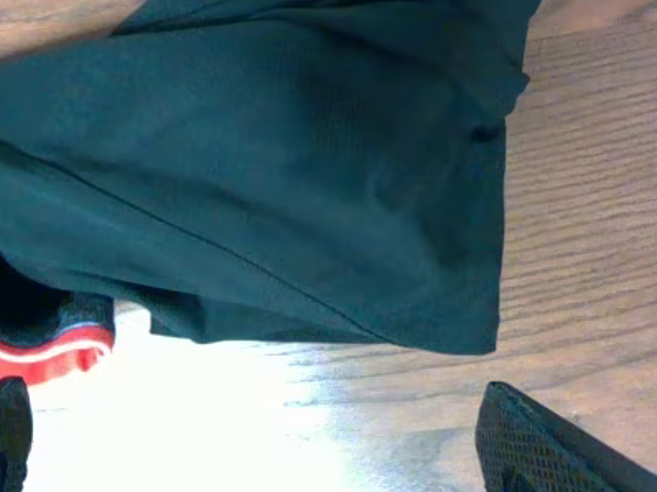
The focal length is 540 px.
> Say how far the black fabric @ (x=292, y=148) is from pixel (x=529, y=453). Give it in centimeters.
16.4
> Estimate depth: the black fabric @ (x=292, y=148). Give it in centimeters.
22.6
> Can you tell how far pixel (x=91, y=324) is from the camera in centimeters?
21.2
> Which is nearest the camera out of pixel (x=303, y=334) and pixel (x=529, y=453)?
pixel (x=529, y=453)
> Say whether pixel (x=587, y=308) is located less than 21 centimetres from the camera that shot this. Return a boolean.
False
